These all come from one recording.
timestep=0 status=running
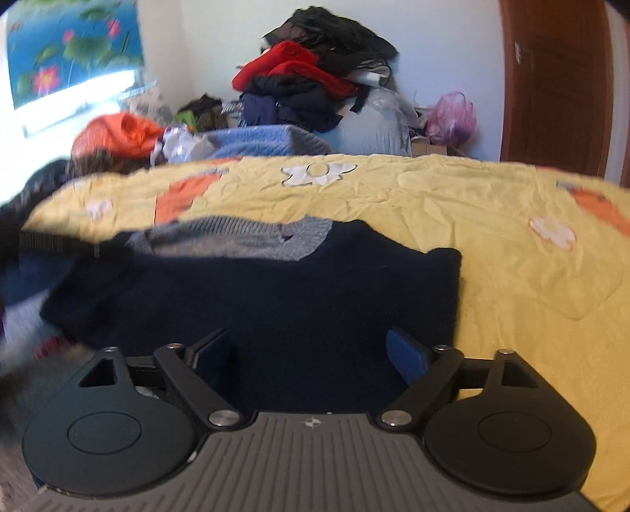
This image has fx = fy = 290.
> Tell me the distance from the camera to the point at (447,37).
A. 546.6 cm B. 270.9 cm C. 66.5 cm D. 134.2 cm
D. 134.2 cm
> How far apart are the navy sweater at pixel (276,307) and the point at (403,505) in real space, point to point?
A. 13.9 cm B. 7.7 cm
A. 13.9 cm
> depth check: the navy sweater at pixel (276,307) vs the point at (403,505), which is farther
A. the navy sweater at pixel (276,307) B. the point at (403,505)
A. the navy sweater at pixel (276,307)
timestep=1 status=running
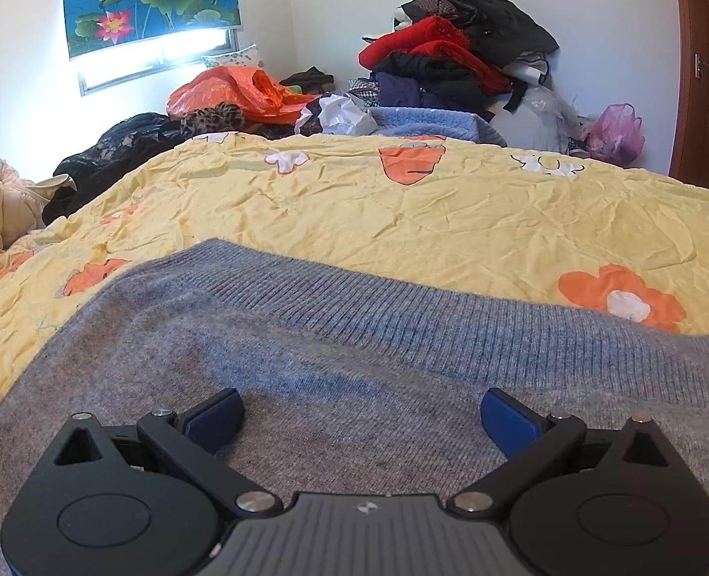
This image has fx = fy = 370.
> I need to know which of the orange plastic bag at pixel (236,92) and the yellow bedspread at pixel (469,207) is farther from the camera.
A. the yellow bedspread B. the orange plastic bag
B. the orange plastic bag
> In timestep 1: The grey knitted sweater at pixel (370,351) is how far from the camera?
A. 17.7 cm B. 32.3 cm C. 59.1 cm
A. 17.7 cm
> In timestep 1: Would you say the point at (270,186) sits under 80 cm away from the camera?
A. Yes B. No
A. Yes
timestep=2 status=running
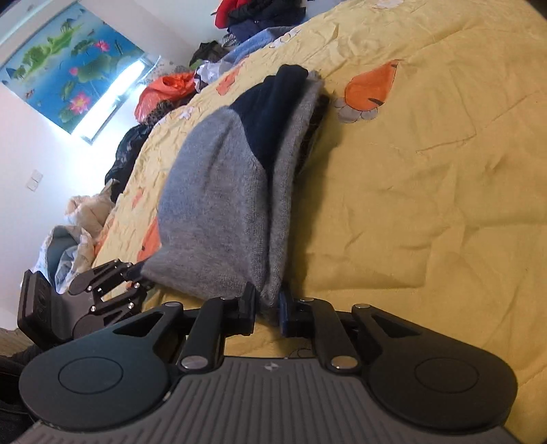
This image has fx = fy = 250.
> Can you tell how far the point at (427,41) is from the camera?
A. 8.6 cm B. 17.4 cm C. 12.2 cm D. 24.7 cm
B. 17.4 cm
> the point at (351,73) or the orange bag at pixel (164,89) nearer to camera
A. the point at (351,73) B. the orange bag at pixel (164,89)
A. the point at (351,73)
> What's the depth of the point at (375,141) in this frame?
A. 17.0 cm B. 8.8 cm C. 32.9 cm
A. 17.0 cm
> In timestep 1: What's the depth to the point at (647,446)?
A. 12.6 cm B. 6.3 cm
B. 6.3 cm
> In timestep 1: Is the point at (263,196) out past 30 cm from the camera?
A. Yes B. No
A. Yes
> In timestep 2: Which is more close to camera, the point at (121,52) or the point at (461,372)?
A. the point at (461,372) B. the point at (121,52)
A. the point at (461,372)
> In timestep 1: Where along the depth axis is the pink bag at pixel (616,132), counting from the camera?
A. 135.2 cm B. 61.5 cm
A. 135.2 cm
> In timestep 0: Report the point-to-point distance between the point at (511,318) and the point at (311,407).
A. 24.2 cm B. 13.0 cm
B. 13.0 cm
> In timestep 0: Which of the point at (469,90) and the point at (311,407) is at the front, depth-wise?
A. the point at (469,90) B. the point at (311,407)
B. the point at (311,407)
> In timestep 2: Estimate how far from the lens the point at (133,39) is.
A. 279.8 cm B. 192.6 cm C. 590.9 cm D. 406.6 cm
B. 192.6 cm
